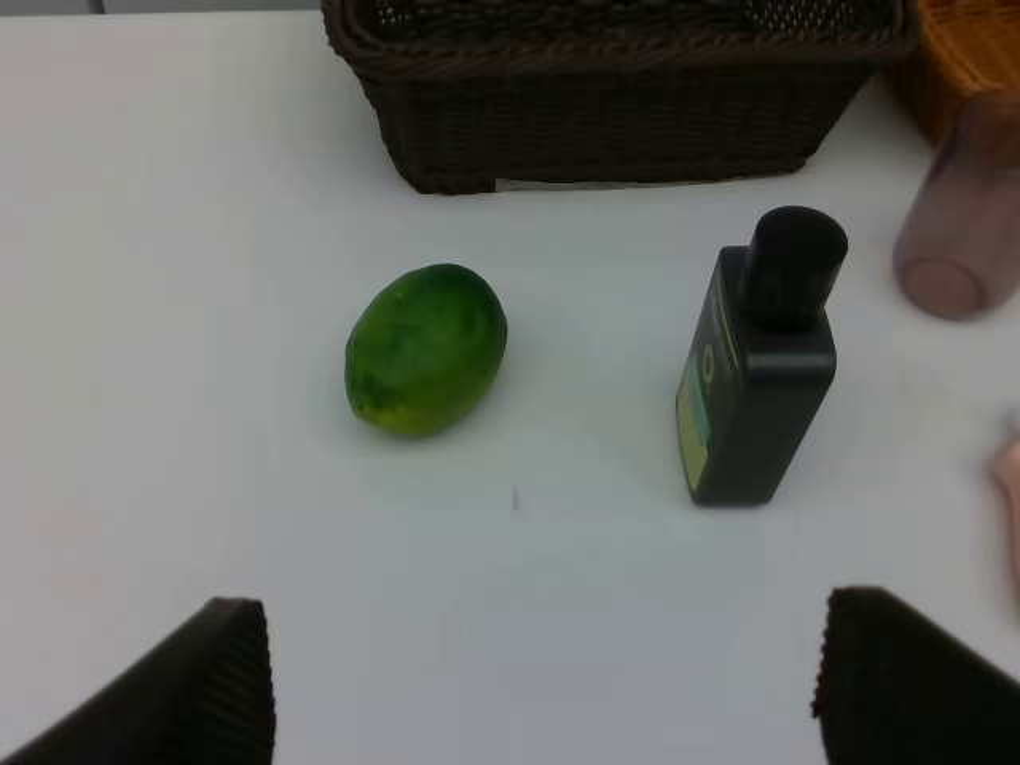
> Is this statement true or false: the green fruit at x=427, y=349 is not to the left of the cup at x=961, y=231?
false
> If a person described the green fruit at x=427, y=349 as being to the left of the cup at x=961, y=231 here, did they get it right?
yes
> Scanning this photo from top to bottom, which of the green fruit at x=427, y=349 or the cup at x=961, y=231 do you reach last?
the green fruit
